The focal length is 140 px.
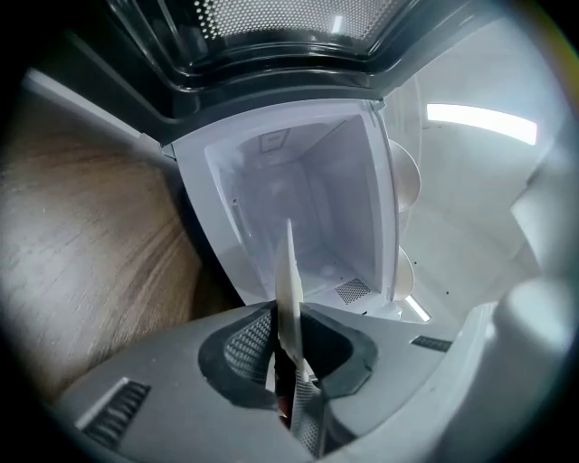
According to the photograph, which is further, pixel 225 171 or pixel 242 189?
pixel 242 189

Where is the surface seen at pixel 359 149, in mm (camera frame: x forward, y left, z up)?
(149, -90, 103)

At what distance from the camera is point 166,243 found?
8.8 cm

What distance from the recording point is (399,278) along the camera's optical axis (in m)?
0.194

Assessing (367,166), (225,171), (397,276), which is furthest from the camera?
(397,276)

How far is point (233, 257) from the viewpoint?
0.443 ft

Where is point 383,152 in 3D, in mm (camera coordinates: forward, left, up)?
(137, -117, 97)

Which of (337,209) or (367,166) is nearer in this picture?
(367,166)

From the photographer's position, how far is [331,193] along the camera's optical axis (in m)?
0.287

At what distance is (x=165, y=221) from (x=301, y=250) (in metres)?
0.366

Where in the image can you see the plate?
(289, 272)

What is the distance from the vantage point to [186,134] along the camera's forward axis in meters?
0.086

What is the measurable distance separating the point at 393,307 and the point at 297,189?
14.44 inches

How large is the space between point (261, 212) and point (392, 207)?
1.030 ft

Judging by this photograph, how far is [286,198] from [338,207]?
161 millimetres

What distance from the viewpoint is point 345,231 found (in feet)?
0.941

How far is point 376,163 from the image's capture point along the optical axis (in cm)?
14.0

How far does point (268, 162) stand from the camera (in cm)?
32.4
